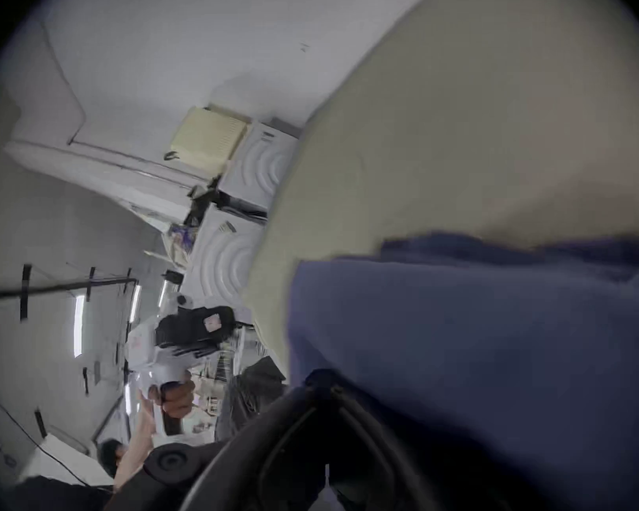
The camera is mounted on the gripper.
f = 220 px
Let me know the depth of the surface at [190, 239]. Measure in cm. A rough figure will do. Digits only.
Answer: 114
Work out how far the surface at [219, 270] is from the camera's viewpoint. Measure in cm. A rough figure will do. Digits only.
Answer: 114
Find the depth of the surface at [481, 125]. Measure in cm. A rough figure will do. Digits only.
Answer: 11
How far off is the surface at [491, 182] from whoever took this picture? Measure in cm. A rough figure will do. Digits only.
Answer: 10
What's the depth to the surface at [386, 94]? Measure in cm. A rough figure will do. Digits only.
Answer: 29
In this picture, how far from the camera is the surface at [285, 419]? Measure in cm. A rough figure will do. Digits only.
Answer: 6
how far between the surface at [285, 419] and the surface at [481, 125]
Measure in cm. A rough figure will do. Digits only.
Answer: 20
